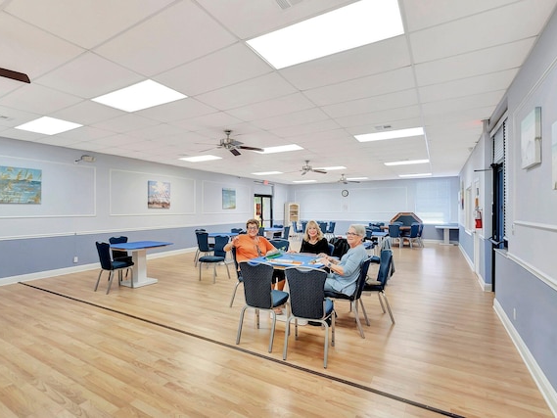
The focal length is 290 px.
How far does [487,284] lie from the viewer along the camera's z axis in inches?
208

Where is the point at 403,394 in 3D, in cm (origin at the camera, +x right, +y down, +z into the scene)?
(98, 145, 235)

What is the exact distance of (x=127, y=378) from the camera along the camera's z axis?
8.27ft

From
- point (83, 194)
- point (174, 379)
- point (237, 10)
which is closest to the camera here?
point (237, 10)

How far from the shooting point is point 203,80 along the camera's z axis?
3198 mm

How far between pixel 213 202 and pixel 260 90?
8010 mm

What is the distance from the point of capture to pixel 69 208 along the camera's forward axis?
21.7 ft

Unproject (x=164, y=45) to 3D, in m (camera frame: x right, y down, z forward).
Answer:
(-0.98, -1.41, 2.51)

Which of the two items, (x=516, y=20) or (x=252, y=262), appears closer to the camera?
(x=516, y=20)

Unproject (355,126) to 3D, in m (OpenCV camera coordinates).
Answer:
(1.30, -1.39, 5.03)

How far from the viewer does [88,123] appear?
4.73m

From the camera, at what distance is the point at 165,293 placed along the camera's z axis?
5129 mm

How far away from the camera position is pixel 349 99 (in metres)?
3.78

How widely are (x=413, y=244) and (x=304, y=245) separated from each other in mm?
9549

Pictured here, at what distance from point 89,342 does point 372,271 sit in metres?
5.59

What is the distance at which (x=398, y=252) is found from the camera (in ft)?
33.9

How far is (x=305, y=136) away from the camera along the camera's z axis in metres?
5.66

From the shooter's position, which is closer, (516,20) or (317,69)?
(516,20)

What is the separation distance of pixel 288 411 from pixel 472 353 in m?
2.07

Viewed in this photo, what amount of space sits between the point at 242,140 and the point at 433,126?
135 inches

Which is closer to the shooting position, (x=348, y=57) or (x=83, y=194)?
(x=348, y=57)

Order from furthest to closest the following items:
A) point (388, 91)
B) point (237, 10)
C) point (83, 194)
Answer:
point (83, 194)
point (388, 91)
point (237, 10)

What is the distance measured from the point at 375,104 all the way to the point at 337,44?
5.27ft
